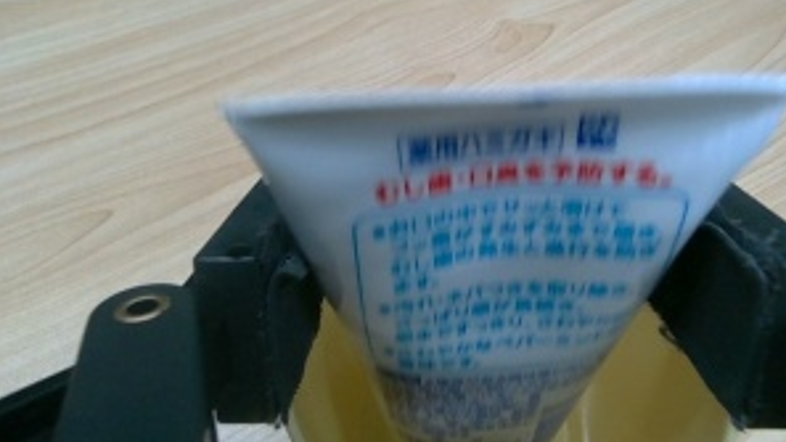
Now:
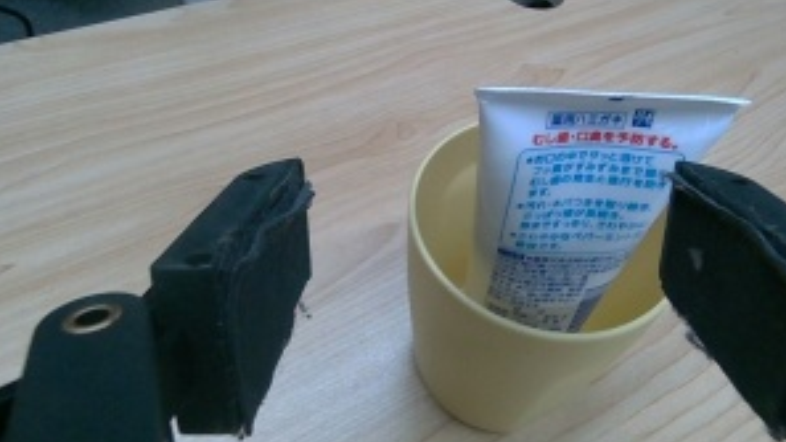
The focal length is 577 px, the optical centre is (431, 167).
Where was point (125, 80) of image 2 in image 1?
out of view
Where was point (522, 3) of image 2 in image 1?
out of view
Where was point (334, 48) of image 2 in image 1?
[262, 12]
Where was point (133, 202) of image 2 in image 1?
out of view
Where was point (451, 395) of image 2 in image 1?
out of view
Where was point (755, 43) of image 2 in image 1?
out of view
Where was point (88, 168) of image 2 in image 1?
out of view
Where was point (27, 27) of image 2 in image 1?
out of view
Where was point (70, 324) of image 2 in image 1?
on the gripper
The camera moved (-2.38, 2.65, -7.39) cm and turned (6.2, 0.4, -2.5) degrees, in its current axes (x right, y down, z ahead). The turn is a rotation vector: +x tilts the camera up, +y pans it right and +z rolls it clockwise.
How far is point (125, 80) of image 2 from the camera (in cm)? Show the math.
In image 1: out of view, so can't triangulate
Depth by eye ≈ 34.6 cm
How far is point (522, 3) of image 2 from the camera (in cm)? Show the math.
In image 1: out of view, so can't triangulate
Depth by eye ≈ 44.5 cm
